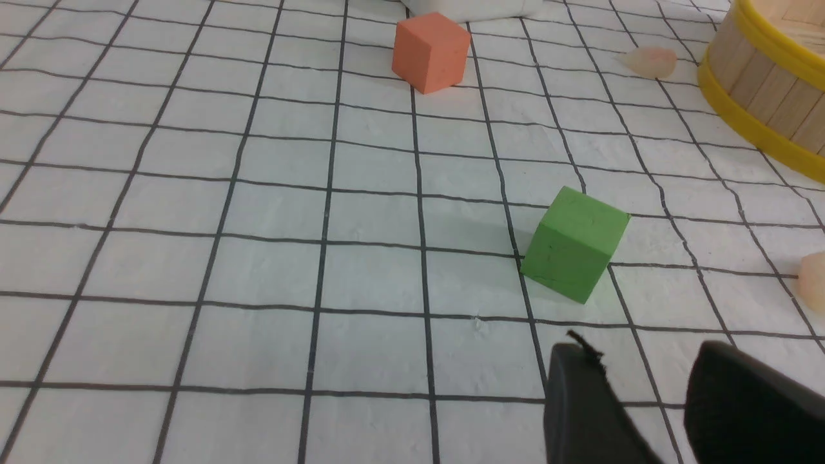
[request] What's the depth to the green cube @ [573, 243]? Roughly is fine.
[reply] 10 in
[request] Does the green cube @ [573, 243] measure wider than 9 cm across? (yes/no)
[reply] no
